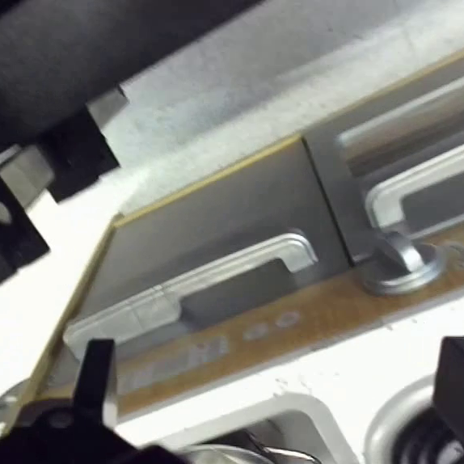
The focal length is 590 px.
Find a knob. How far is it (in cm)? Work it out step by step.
Pixel: (406, 265)
Edges: (391, 295), (411, 241)
Size in pixels = sqrt((411 - 391)^2 + (295 - 241)^2) = 58 px
True size: about 3.8 cm
Distance = focal length * true size / size in pixels = 590 * 3.8 / 58 = 38.7 cm
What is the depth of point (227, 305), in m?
0.499
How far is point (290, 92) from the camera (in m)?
0.842
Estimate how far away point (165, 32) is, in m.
0.180
